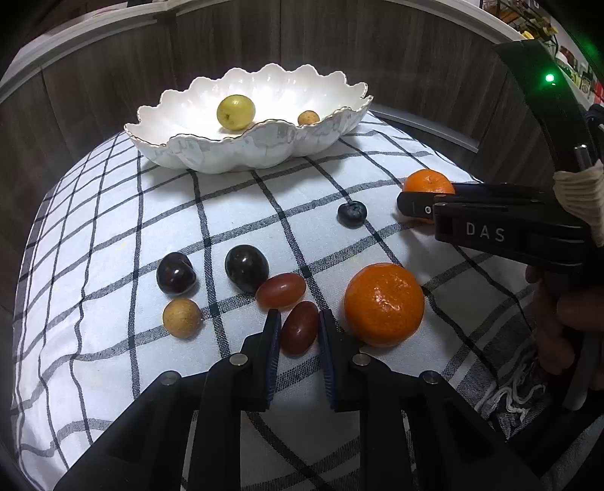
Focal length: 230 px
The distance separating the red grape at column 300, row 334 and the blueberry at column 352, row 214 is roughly 3.8 inches.
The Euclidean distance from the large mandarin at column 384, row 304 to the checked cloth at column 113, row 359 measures 6.6 inches.
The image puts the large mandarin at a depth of 4.0 inches.
